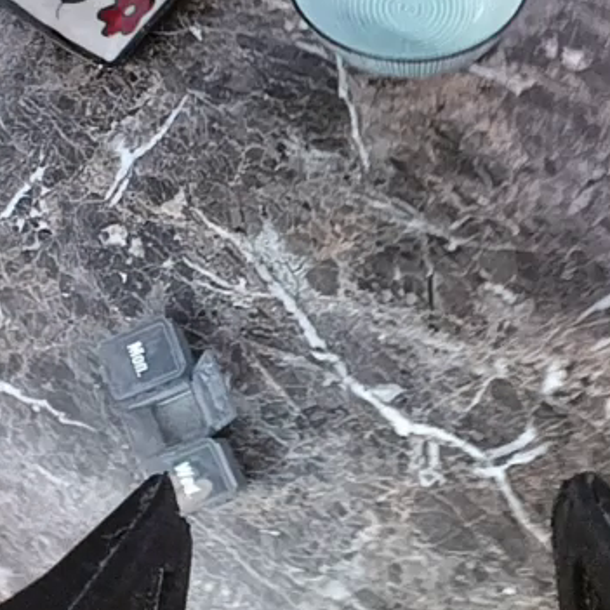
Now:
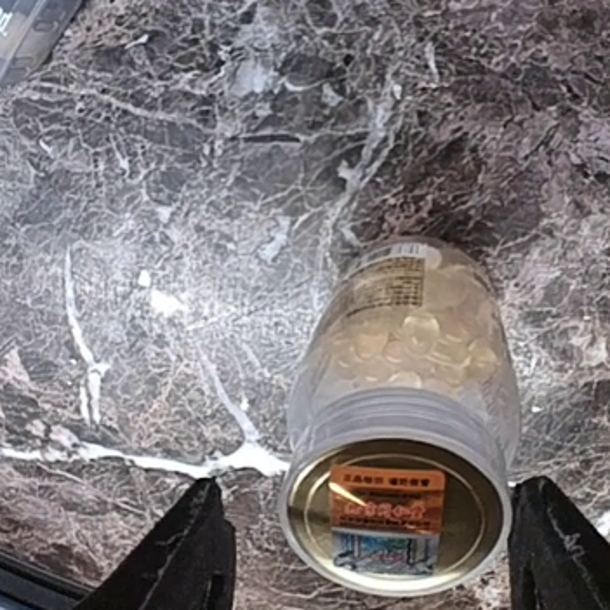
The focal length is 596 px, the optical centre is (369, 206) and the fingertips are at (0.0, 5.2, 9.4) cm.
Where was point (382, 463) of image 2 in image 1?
out of view
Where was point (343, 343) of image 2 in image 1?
out of view
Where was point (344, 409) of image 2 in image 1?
out of view
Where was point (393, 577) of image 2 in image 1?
out of view
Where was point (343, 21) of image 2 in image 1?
[405, 584]
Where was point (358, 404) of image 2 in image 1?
out of view
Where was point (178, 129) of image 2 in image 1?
[273, 594]
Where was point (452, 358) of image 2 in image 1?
out of view
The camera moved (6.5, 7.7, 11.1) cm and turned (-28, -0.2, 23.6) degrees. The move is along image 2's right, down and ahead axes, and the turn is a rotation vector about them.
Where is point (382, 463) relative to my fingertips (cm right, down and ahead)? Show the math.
Same point in image 1: out of view, so can't triangulate
Depth ≈ 8.7 cm
Right of the camera ≈ 0.2 cm
Down from the camera ≈ 4.0 cm
Offset = (right, down, depth) − fingertips = (0.2, 4.0, 8.7) − (0.0, 5.2, 9.4) = (0.2, -1.2, -0.7) cm
Between the fingers? maybe
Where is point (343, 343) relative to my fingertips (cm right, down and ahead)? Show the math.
Same point in image 1: out of view, so can't triangulate
Depth ≈ 12.0 cm
Right of the camera = (x − centre x) × depth ÷ focal length = (343 − 369) × 12.0 ÷ 596 = -0.5 cm
Down from the camera = (y − centre y) × depth ÷ focal length = (343 − 206) × 12.0 ÷ 596 = 2.8 cm
Offset = (right, down, depth) − fingertips = (-0.5, 2.8, 12.0) − (0.0, 5.2, 9.4) = (-0.5, -2.4, 2.6) cm
Between the fingers? no
